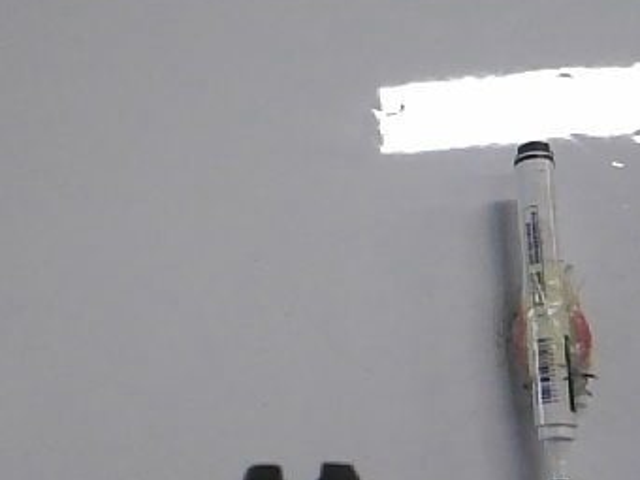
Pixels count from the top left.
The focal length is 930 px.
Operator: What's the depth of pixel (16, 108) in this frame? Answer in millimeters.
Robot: 405 mm
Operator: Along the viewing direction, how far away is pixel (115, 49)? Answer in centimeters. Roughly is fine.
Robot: 42 cm
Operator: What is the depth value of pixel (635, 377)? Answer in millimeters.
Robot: 351 mm
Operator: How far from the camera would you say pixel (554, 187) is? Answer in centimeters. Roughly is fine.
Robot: 38 cm
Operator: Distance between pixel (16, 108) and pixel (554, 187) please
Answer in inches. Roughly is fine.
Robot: 9 in
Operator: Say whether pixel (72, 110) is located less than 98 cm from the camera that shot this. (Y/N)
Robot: Y
